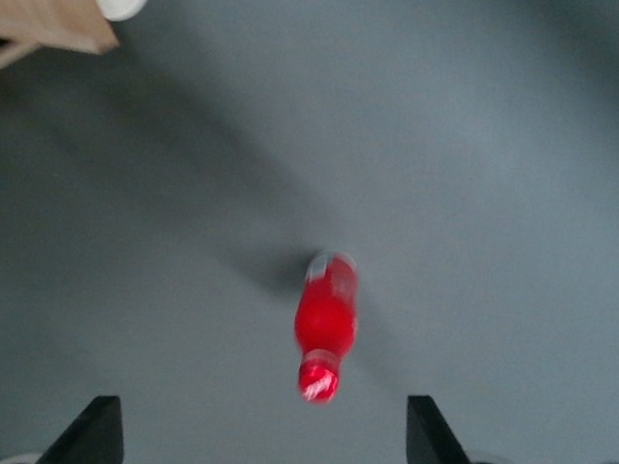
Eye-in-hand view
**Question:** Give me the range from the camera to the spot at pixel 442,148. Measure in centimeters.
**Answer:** 45.5

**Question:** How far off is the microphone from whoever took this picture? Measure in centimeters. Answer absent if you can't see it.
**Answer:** absent

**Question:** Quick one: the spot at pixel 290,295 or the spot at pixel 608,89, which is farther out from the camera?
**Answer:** spot at pixel 290,295

